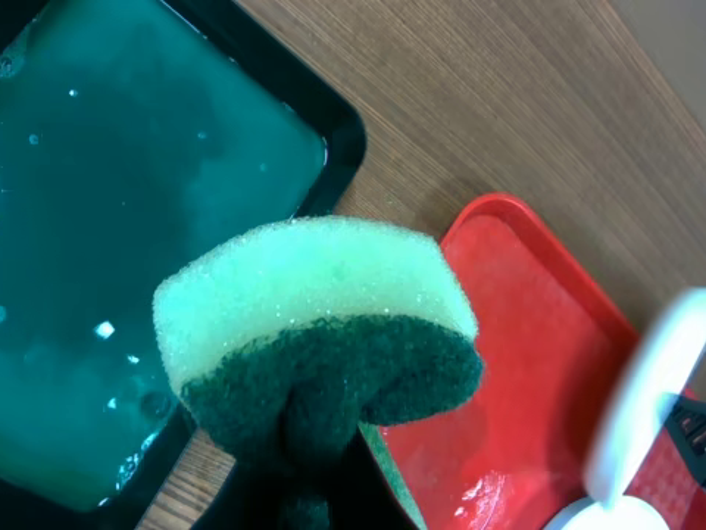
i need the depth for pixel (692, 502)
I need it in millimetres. 482 millimetres
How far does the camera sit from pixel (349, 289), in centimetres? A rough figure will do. 6 centimetres
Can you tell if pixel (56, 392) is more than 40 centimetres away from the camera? no
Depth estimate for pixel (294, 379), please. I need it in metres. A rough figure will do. 0.06 metres
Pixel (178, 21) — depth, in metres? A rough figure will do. 0.26 metres
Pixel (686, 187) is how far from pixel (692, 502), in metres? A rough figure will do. 0.30 metres
